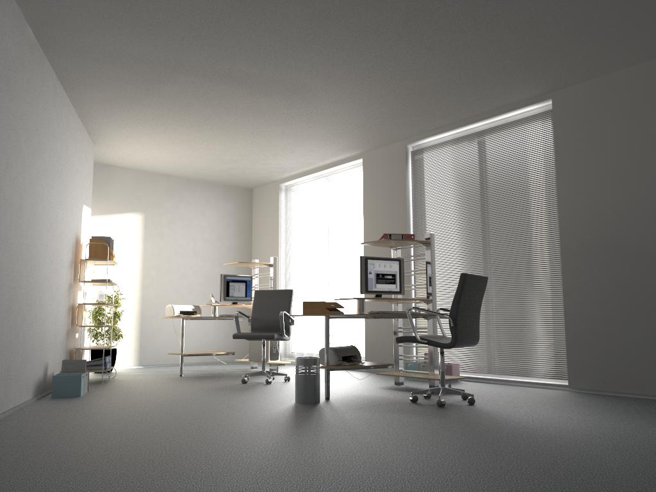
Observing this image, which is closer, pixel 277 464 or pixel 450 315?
pixel 277 464

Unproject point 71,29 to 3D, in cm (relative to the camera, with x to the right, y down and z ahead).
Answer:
(-205, -173, 453)

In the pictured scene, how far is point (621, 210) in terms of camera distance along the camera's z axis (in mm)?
5213

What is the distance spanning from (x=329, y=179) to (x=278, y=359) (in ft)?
9.17

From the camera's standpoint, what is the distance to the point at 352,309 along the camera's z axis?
26.7 ft

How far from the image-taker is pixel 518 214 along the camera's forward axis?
6.09m

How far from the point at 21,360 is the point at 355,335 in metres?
4.52

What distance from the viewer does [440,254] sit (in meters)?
6.86

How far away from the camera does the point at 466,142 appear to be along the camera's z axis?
6.70 meters

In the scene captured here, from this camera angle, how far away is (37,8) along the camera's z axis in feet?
13.9

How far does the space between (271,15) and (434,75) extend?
1.81 m

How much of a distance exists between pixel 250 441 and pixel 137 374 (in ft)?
15.1

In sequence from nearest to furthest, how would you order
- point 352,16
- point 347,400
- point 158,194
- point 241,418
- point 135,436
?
point 135,436
point 241,418
point 352,16
point 347,400
point 158,194

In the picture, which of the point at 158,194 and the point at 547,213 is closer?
the point at 547,213

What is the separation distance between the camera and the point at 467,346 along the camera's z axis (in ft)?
15.5

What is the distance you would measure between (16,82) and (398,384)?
14.5 feet

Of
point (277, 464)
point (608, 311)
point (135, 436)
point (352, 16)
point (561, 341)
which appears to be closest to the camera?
point (277, 464)

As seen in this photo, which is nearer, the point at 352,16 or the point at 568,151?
the point at 352,16

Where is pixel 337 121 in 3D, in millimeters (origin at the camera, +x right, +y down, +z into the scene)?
(116, -1460, 6657)

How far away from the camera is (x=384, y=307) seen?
7390 millimetres

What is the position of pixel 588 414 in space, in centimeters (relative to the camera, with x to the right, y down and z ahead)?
(186, 121, 407)

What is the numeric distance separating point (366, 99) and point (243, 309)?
193 inches

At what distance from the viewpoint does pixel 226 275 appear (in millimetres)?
7723
